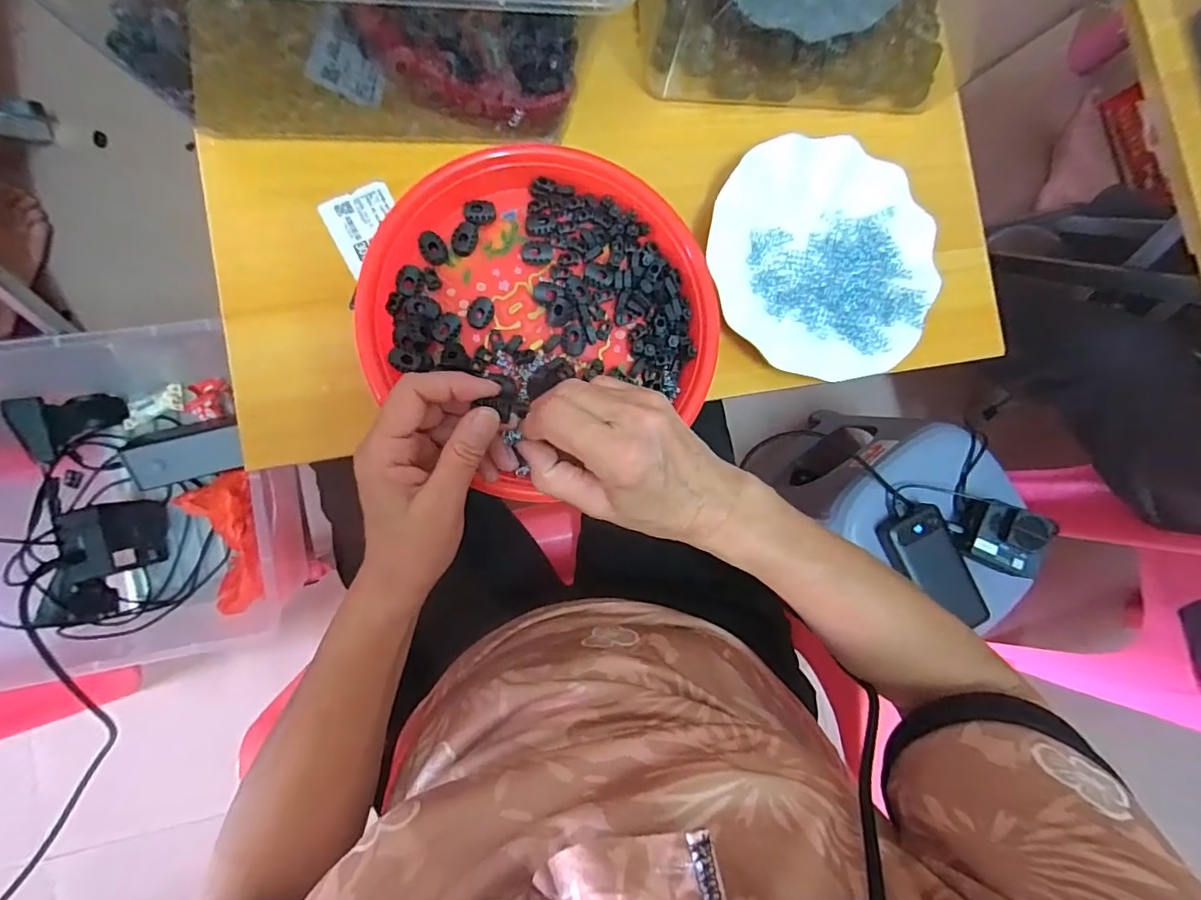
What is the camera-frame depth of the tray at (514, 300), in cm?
36.9
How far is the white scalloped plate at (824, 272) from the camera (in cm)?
40.5
